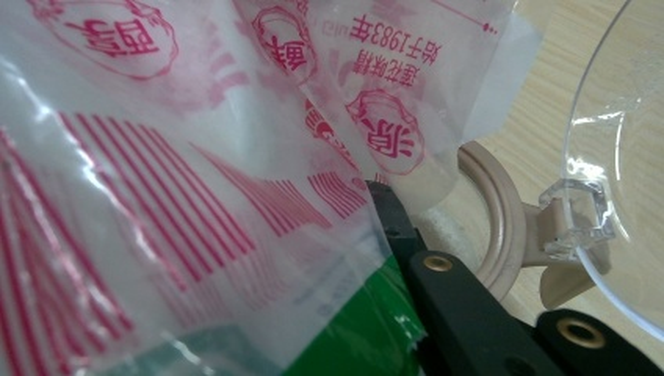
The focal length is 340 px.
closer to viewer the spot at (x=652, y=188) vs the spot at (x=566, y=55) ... spot at (x=652, y=188)
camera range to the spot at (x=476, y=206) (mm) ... 203
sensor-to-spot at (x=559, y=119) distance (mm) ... 223
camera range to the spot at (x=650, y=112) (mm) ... 214
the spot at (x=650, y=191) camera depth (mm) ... 192
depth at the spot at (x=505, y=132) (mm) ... 224
